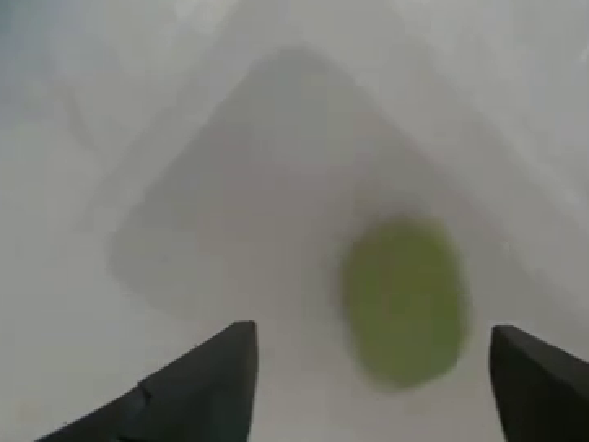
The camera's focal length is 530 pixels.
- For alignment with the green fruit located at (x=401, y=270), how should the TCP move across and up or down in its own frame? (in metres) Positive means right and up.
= 0.016, -0.023
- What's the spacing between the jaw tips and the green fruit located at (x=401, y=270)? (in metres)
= 0.097
